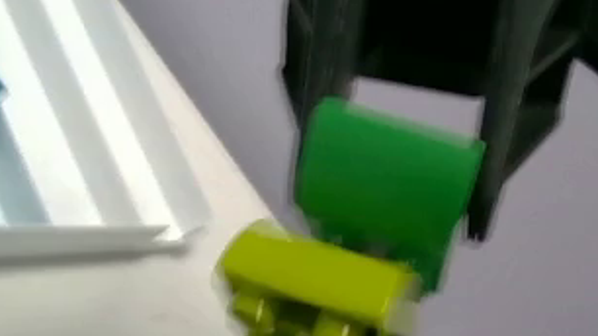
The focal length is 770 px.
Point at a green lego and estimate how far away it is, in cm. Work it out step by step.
Pixel: (385, 182)
Edges: (298, 168), (459, 217)
Size in pixels = √((459 − 298)² + (217 − 168)²) = 168 px
Physical size ≈ 3.1 cm
Depth = focal length × physical size / size in pixels = 770 × 3.1 / 168 = 14.2 cm
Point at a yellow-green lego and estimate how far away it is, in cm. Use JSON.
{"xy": [299, 286], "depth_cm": 13.5}
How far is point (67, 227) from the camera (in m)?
0.447
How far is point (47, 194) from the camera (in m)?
0.501
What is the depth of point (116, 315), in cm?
50.3
